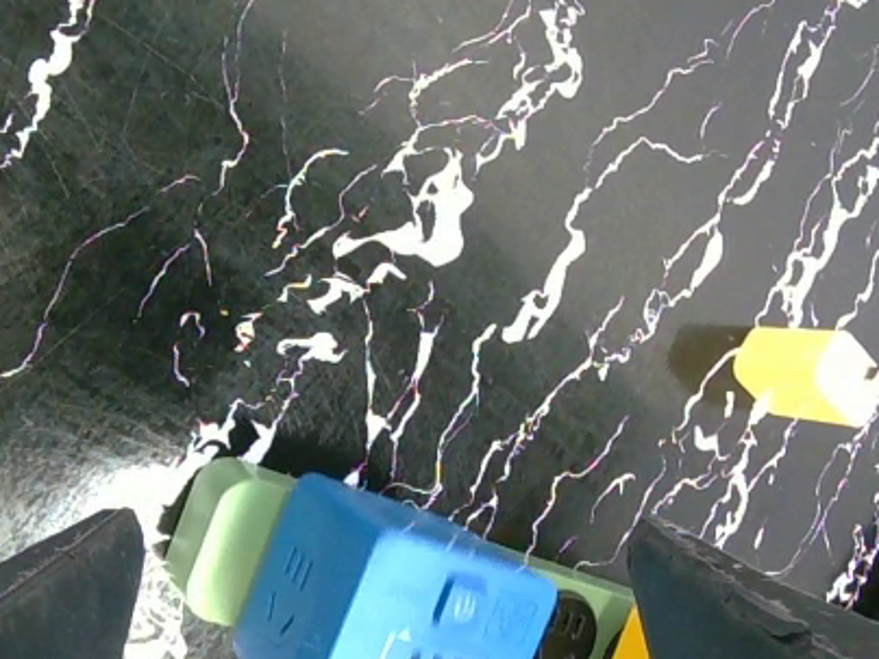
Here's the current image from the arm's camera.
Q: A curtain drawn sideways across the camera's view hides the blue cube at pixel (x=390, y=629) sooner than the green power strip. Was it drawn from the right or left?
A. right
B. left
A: A. right
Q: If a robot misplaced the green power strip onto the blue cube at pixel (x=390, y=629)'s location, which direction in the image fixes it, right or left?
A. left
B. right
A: A. left
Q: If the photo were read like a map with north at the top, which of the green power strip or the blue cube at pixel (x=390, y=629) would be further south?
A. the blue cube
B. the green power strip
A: A. the blue cube
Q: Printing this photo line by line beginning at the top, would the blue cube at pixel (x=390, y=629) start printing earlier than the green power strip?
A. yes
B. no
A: B. no
